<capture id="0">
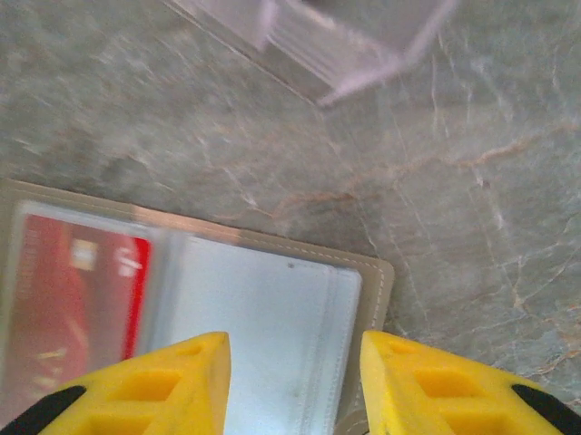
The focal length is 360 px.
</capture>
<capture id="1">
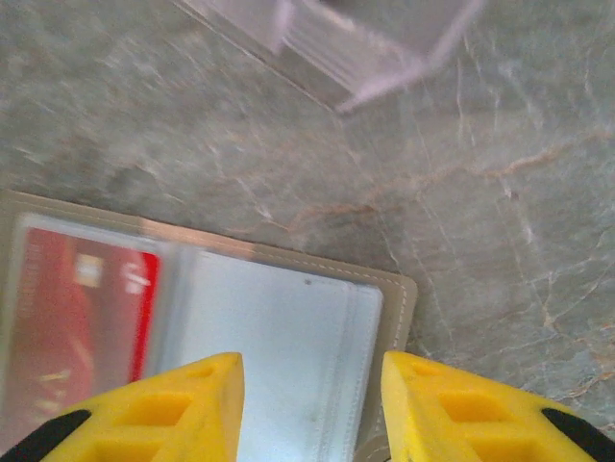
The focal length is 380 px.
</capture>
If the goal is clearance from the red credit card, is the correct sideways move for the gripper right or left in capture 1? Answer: Right
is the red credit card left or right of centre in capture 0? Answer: Left
